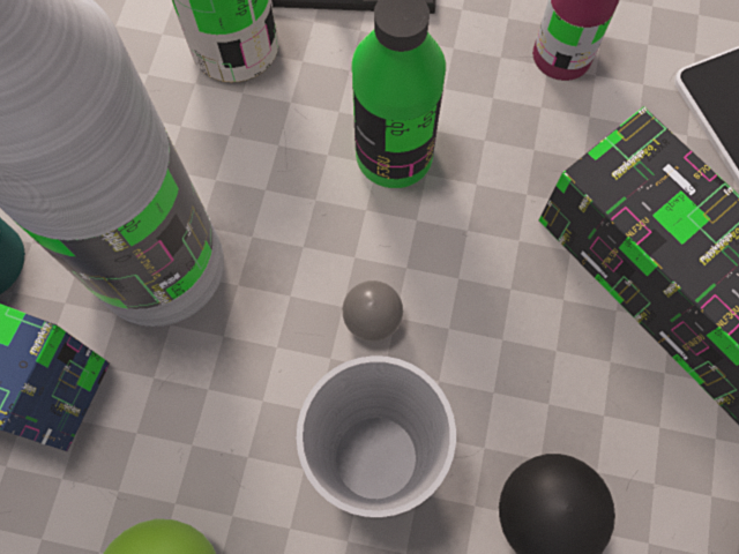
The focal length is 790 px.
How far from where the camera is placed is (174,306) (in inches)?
19.95

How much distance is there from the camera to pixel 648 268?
47.4 cm

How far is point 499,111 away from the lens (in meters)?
0.586

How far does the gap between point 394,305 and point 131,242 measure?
0.556ft

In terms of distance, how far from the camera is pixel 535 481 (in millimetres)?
441

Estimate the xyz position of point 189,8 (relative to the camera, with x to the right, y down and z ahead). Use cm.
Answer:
(-11.6, -17.3, 51.5)

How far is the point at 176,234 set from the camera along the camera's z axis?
438 millimetres

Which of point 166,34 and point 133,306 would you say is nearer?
point 133,306

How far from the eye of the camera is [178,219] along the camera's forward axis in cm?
43.2

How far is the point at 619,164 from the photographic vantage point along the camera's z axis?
19.14 inches

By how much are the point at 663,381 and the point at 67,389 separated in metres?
0.376

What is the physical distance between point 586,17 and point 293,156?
22.2 cm

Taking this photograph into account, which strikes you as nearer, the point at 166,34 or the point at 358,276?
the point at 358,276

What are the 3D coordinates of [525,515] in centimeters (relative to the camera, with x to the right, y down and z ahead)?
(8.7, 13.2, 43.6)

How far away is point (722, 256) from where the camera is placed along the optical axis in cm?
46.6

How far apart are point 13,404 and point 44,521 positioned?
110 millimetres
